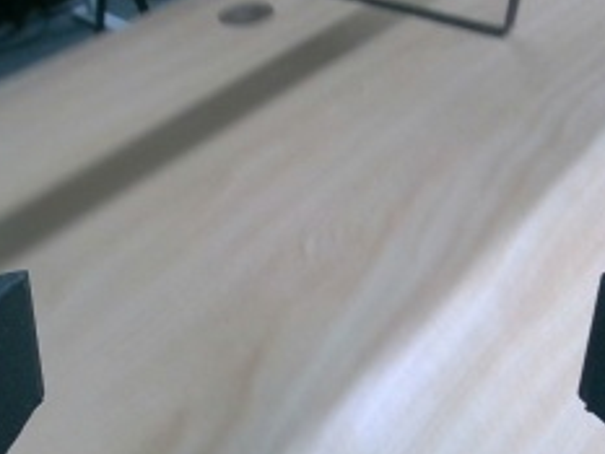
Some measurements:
Which one is closer to the lens, the surface at x=45, y=1 or the surface at x=585, y=255, in this image? Reply in plain English.
The surface at x=585, y=255 is nearer the lens.
How far is the surface at x=585, y=255 away from the surface at x=455, y=27? Reply in plain English.
I'd say 255 mm.
Is the camera more than 300 mm away from the surface at x=455, y=27? (yes/no)
yes
Looking at this photo, what's the depth of the surface at x=577, y=447? Reply in plain English.
205 mm, roughly.
